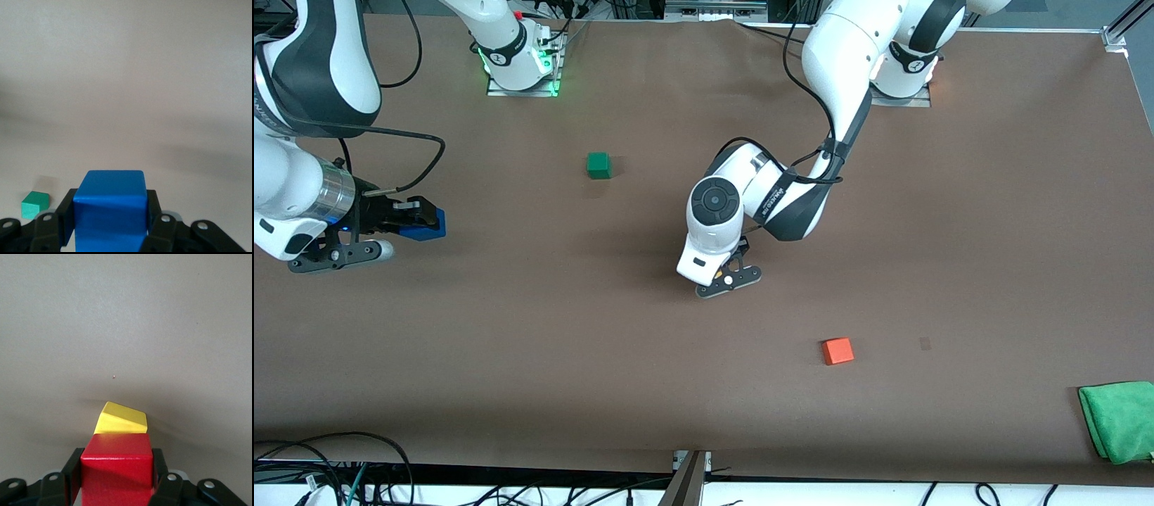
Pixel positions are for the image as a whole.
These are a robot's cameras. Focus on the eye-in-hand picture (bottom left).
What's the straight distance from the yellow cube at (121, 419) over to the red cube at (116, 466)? About 7.3 cm apart.
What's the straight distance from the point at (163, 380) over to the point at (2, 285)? About 21.6 cm apart.
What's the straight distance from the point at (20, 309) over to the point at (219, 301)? About 23.0 cm apart.
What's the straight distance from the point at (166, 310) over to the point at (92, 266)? About 9.6 cm apart.
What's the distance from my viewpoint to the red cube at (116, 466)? Somewhere near 13.5 cm.
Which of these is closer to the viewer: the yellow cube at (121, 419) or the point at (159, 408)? The yellow cube at (121, 419) is nearer.
